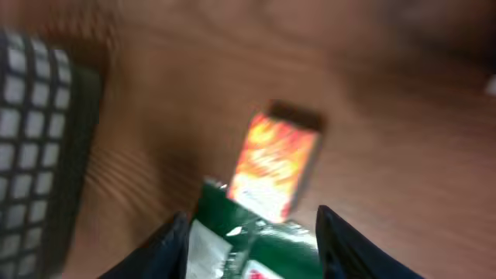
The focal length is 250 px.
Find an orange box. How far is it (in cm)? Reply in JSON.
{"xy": [280, 142], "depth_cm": 19.8}
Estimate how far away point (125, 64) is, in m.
0.33
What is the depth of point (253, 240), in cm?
22.7
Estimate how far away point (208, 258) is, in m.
0.24
